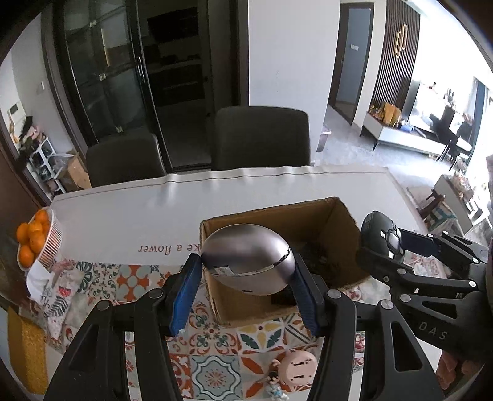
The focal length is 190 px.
What is the position of the silver egg-shaped gadget expressed in the camera frame? Axes: x right, y down, z forward. Answer in inches. Answer: (0.1, 0.9, 3.5)
